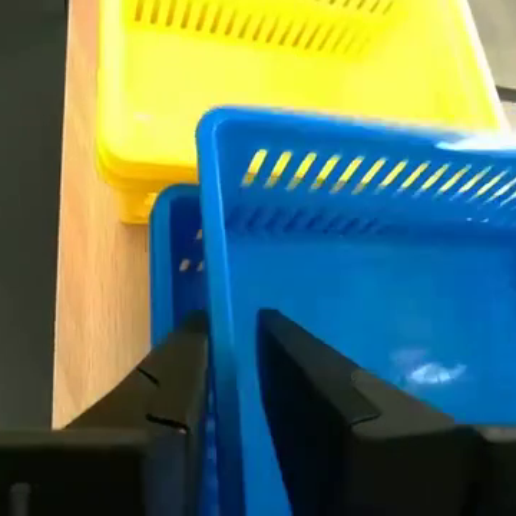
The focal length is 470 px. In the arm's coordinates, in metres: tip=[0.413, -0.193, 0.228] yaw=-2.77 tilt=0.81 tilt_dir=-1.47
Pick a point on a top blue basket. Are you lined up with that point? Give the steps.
Top blue basket: at (403, 300)
Spot straight below the gripper: (122, 417)
Error right in the image ≈ 0.077 m
Error up in the image ≈ 0.027 m
Image right, in the arm's axes = (cos(yaw), sin(yaw)) = (cos(-2.77), sin(-2.77)) = (-0.932, -0.363)
Image up, in the arm's axes = (-sin(yaw), cos(yaw)) = (0.363, -0.932)
Move = error right × image right + error up × image up = 0.077 × (-0.932, -0.363) + 0.027 × (0.363, -0.932) = (-0.062, -0.053) m
New position = tip + move = (0.413, -0.193) + (-0.062, -0.053) = (0.351, -0.246) m
Distance to move = √((-0.062)² + (-0.053)²) = 0.082 m
Lined up (within 0.02 m)? 0.082 ≥ 0.02, so no
